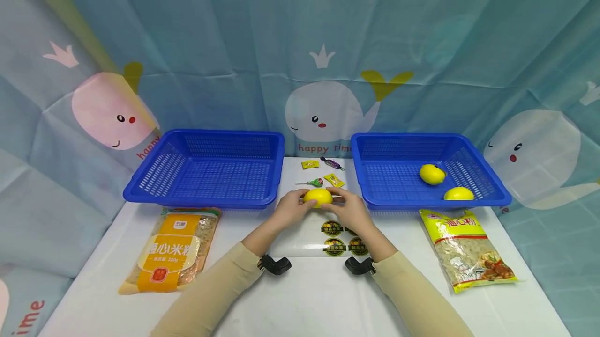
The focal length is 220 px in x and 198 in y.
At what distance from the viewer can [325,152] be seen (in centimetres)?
70.5

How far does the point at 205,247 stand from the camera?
50.3 cm

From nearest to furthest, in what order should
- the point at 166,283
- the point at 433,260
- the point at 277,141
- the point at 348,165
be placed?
the point at 166,283 → the point at 433,260 → the point at 277,141 → the point at 348,165

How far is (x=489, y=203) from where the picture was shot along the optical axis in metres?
0.544

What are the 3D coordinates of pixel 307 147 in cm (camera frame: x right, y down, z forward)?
(0.6, -7.4, 68.7)

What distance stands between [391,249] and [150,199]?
583 millimetres

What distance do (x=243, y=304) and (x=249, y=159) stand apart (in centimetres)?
43.2

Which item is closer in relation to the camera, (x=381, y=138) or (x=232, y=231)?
(x=232, y=231)

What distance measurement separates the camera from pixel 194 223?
0.518m

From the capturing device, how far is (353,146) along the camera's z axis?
0.609 meters

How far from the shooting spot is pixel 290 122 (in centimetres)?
60.7

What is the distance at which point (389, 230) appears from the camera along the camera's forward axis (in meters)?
0.589

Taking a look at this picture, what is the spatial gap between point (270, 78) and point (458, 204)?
1.919 ft

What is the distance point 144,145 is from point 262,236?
20.32 inches

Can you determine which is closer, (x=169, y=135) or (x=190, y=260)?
(x=190, y=260)

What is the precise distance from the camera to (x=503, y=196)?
0.517 metres

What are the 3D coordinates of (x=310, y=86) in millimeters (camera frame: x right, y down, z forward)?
(11, -217, 520)

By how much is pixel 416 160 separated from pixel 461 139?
0.140 metres

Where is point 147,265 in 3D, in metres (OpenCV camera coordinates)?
(-0.328, 0.225, 0.452)

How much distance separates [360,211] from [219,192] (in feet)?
1.282

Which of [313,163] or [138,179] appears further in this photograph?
[313,163]

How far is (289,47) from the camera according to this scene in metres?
0.442

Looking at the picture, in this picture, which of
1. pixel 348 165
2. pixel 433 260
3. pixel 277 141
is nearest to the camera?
pixel 433 260
